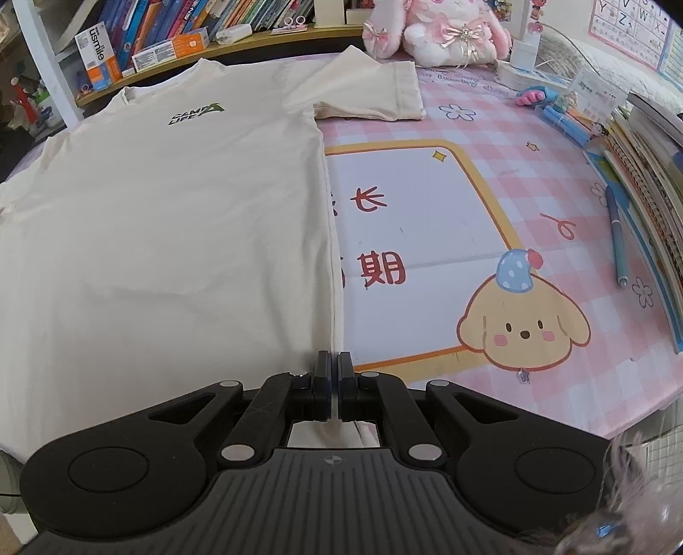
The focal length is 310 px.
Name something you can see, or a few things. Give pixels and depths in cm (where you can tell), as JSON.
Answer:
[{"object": "pink plush toy", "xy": [435, 30], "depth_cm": 34.1}, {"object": "small green logo", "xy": [197, 112], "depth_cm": 35.0}, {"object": "blue pen", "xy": [616, 238]}]

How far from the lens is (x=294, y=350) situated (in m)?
0.178

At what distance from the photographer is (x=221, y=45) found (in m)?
0.434

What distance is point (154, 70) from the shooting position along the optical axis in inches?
17.14

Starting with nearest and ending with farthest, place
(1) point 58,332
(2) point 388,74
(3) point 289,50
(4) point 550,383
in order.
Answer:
1. (4) point 550,383
2. (1) point 58,332
3. (2) point 388,74
4. (3) point 289,50

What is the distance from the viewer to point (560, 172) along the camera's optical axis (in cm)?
25.2

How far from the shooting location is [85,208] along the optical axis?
274mm

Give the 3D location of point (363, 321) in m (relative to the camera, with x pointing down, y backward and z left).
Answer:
(0.022, -0.184, -0.020)

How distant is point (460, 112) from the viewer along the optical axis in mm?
310

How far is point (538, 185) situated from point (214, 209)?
29.1 centimetres

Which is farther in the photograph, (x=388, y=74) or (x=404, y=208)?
(x=388, y=74)

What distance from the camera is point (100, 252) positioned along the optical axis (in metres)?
0.234

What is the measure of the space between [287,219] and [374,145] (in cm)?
11.9

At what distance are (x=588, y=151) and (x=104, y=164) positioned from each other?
2.013 feet

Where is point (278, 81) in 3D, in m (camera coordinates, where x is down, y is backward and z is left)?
(-0.280, -0.374, 0.070)

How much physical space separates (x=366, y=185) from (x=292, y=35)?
41.0 cm

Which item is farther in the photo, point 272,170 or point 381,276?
point 272,170

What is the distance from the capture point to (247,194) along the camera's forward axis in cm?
24.9
